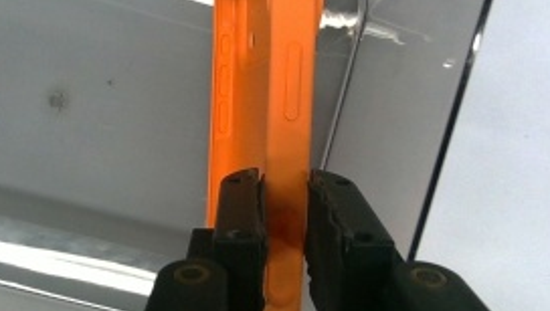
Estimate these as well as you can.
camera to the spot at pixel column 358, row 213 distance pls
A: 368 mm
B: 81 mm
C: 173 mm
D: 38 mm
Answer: B: 81 mm
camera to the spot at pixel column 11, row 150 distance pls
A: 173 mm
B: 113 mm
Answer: A: 173 mm
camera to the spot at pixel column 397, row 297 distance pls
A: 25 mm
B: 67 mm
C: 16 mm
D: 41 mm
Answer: B: 67 mm
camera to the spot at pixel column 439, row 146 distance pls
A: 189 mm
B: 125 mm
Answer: A: 189 mm
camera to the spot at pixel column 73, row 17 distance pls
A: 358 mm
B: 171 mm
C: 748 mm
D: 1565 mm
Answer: B: 171 mm
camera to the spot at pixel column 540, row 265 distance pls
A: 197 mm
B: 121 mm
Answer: A: 197 mm
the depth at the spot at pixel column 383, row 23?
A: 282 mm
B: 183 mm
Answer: B: 183 mm
